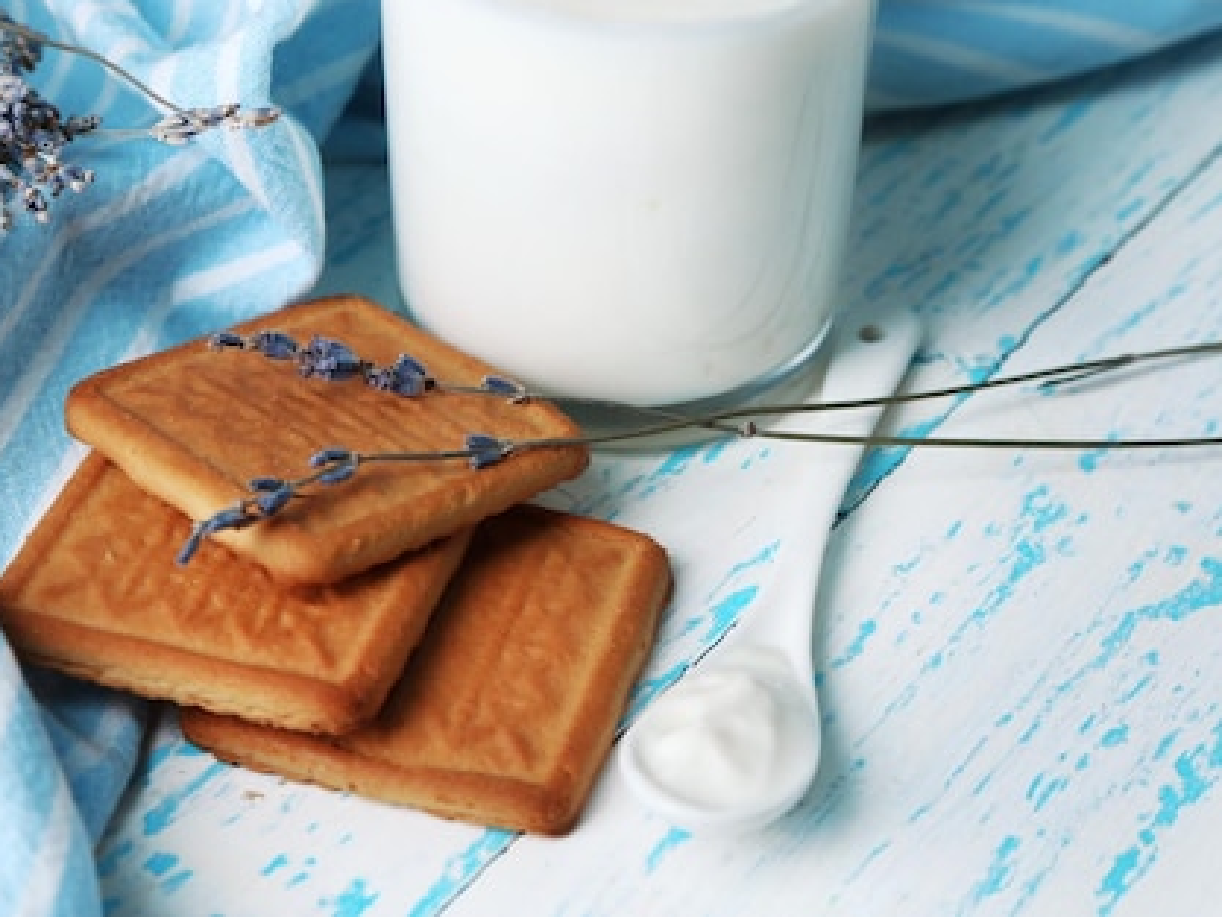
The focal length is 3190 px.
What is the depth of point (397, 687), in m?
0.47
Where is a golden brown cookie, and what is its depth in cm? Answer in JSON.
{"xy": [294, 420], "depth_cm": 48.4}
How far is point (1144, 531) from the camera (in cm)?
51.1
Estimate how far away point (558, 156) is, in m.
0.49
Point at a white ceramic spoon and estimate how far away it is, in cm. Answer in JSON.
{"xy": [772, 646], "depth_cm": 48.5}
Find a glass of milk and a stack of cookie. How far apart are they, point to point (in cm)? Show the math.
Glass of milk: at (628, 60), depth ~ 47.3 cm
Stack of cookie: at (344, 572), depth ~ 45.9 cm
Offset in the image plane ~ 8.6 cm
Depth offset = 47.3 - 45.9 = 1.4 cm
Total distance = sqrt(offset in the image plane**2 + depth offset**2) = sqrt(8.6**2 + 1.4**2) = 8.7 cm
